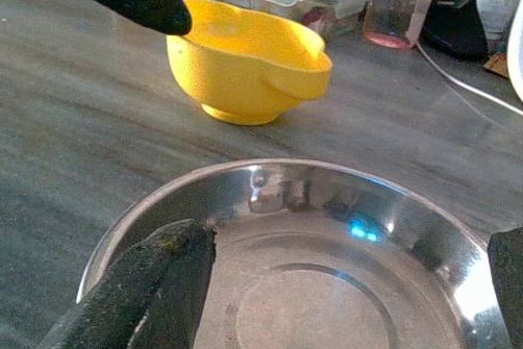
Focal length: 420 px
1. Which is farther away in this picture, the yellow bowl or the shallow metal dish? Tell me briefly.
Farther: the yellow bowl
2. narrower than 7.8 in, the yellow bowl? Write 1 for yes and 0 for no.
1
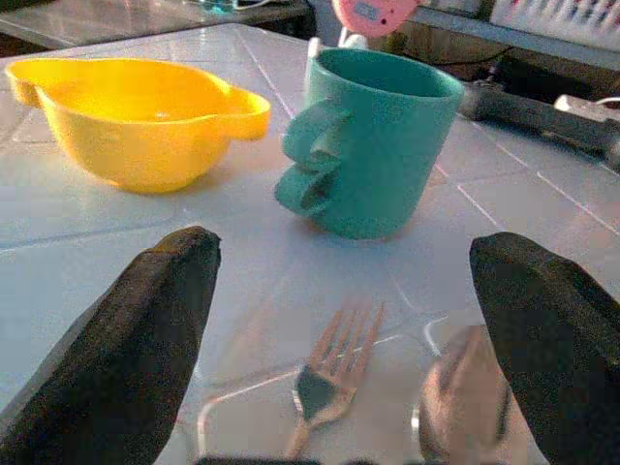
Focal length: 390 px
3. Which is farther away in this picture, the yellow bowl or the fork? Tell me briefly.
Farther: the yellow bowl
